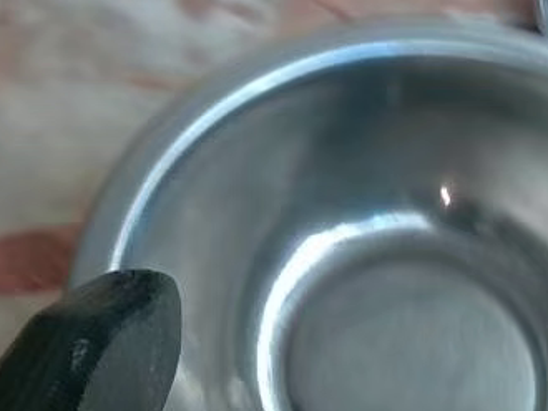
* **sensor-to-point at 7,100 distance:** 18.3 cm
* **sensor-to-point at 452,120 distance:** 14.9 cm
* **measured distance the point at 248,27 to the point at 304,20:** 1.9 cm
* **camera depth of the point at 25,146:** 17.6 cm
